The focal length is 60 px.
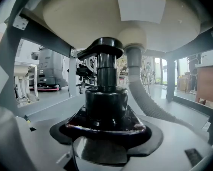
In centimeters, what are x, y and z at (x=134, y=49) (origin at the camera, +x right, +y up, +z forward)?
(6.5, 8.5, 11.4)

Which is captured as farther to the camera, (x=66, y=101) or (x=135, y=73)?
(x=66, y=101)

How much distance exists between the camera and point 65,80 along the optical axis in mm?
1339

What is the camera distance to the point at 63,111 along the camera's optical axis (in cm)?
14.9

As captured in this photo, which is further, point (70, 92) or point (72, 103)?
point (70, 92)

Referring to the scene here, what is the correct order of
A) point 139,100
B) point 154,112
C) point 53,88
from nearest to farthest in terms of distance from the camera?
point 154,112
point 139,100
point 53,88

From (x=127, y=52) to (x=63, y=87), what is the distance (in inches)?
62.00

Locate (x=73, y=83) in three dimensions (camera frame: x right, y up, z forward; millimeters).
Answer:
(-211, 12, 334)

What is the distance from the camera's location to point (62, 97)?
26.6 cm

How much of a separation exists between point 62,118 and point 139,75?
227 millimetres

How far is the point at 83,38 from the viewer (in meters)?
0.139

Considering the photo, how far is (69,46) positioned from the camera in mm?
266

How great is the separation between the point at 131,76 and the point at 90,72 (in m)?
0.942

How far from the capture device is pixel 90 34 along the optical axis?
0.407ft

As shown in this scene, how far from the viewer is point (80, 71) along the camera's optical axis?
949 mm

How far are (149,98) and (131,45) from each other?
0.407ft

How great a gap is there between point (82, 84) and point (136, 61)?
108.5cm

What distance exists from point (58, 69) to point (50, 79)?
305mm

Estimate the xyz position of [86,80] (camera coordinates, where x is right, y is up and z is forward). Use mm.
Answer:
(-437, 106, 1176)

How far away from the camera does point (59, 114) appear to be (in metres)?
0.130

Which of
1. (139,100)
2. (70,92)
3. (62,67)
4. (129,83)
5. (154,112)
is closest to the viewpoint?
(154,112)

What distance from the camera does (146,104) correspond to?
0.102 metres

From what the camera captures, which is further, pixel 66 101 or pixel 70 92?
pixel 70 92
